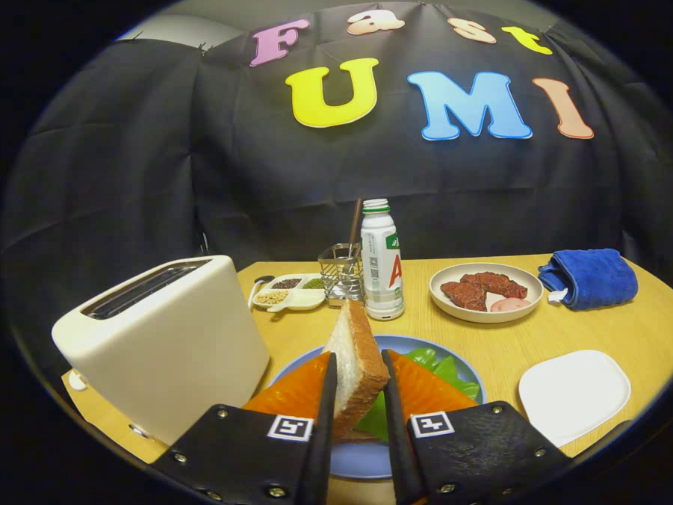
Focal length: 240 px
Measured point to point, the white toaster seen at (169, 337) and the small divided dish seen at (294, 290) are 38.0 centimeters apart.
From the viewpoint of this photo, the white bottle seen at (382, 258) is 36.4 centimeters away.
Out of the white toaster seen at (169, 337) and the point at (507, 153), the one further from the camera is the point at (507, 153).
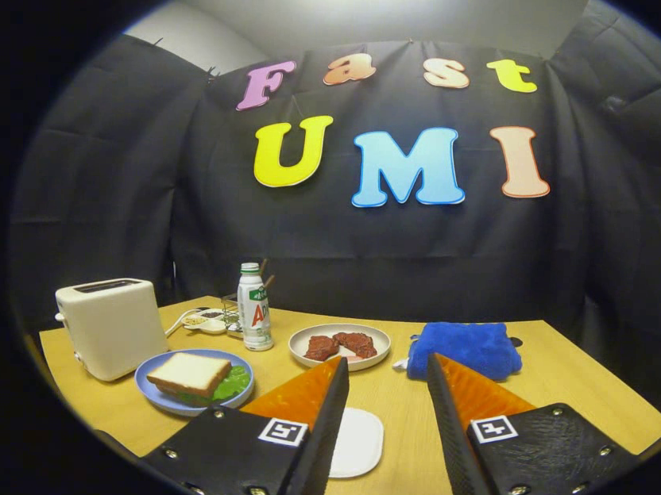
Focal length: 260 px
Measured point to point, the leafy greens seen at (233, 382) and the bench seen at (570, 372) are 55.1 centimeters apart.
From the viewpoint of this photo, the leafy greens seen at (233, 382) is 31.0 centimeters away.
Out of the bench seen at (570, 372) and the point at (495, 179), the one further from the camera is the point at (495, 179).
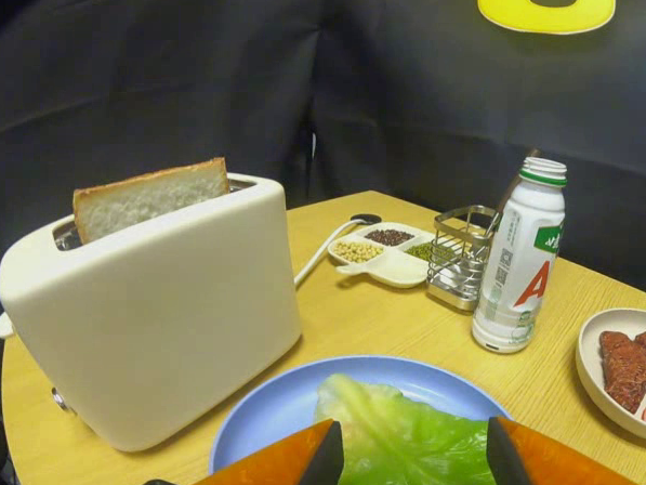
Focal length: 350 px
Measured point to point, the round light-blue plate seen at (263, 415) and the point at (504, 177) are 60.7 centimeters apart.
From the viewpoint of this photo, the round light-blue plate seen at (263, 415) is 24.7 centimeters away.
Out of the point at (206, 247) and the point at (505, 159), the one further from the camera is the point at (505, 159).
